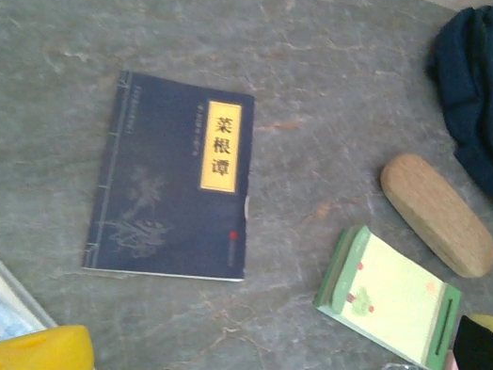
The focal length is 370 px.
What lateral offset separates the notepad at 389,296 from the gripper's fingertips? I need it in inches. Round it. Digits only. Count right as positive.
5
Would the gripper still be short of the tan case at 437,216 after advancing 8.5 in in the direction it points? Answer yes or no.
yes
Along the approach axis only, how far from the fingertips to the notepad at 389,296? I need it in inches. Round it. Digits only.
9
How far do I shift left or right to line up with the tan case at 437,216? I need it in inches. Round it. Digits only. Count right as positive.
7
Is the booklet at 173,172 still farther away than 4.1 in along the line the tool tip is pointing? Answer yes or no.
yes
Where does the booklet at 173,172 sit laterally compared with the fingertips? I need it in inches. Round it. Digits only. Positive means right.
-3
